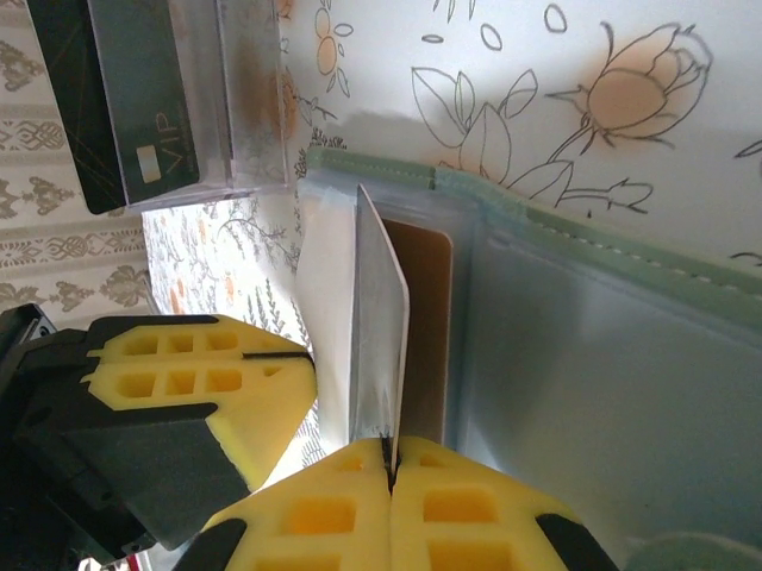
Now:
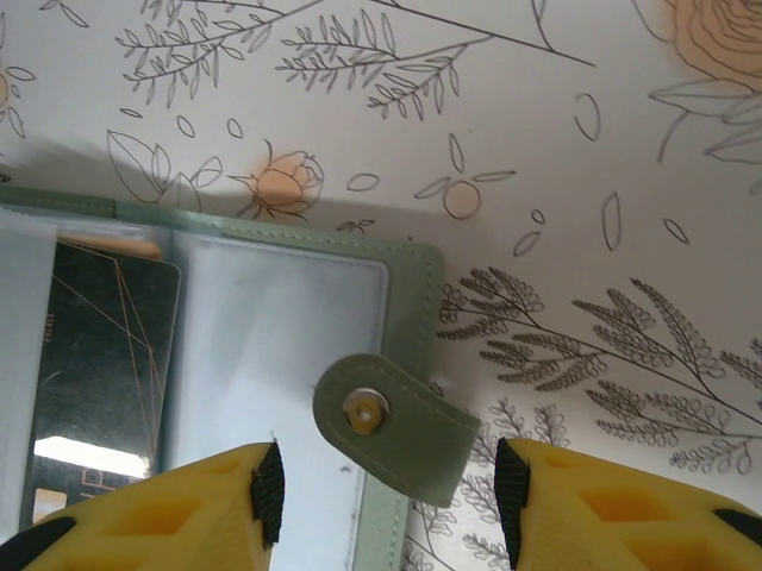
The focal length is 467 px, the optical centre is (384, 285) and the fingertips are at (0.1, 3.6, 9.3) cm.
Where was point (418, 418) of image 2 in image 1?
out of view
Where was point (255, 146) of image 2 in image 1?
[585, 39]
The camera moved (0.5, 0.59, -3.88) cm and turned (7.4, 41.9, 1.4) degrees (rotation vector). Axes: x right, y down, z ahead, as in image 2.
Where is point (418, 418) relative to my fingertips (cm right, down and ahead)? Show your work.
In image 1: out of view, so can't triangulate
Depth by eye ≈ 10.4 cm
Right of the camera = (x - centre x) · depth / focal length = (418 - 384) · 10.4 / 467 = 0.8 cm
Down from the camera = (y - centre y) · depth / focal length = (418 - 285) · 10.4 / 467 = 3.0 cm
Offset = (right, down, depth) - fingertips = (0.8, 3.0, 10.4) - (0.1, 3.6, 9.3) = (0.7, -0.6, 1.1) cm
Between the fingers? maybe
